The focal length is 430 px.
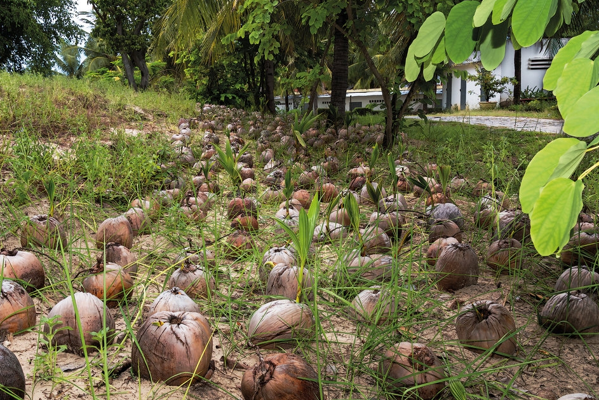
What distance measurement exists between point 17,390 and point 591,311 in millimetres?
1750

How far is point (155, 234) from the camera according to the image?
2.29 m

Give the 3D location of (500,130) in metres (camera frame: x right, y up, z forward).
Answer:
(3.72, 1.28, 8.05)

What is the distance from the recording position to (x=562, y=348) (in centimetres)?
148

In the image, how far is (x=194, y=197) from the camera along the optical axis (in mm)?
2798

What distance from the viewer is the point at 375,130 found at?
229 inches

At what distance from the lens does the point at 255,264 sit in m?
2.00

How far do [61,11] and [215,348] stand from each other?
889 inches

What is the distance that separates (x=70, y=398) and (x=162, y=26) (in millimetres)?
13986

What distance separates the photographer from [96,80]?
30.9 feet

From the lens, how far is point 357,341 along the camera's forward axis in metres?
1.56

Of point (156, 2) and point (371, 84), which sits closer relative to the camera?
point (156, 2)

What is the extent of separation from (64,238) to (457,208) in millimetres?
2071

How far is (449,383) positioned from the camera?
3.66 feet

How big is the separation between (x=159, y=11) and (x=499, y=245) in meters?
19.2

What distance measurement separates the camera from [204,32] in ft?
41.0

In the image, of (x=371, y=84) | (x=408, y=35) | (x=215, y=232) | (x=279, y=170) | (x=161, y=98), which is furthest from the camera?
(x=371, y=84)

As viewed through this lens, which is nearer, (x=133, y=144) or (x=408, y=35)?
(x=133, y=144)

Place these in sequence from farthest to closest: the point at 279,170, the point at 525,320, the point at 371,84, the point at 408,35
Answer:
the point at 371,84
the point at 408,35
the point at 279,170
the point at 525,320

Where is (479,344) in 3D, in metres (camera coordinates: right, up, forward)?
(0.58, -0.47, 1.40)

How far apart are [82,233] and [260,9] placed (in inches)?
131

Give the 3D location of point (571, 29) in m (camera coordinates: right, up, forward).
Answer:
(10.88, 6.81, 17.43)

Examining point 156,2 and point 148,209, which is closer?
point 148,209
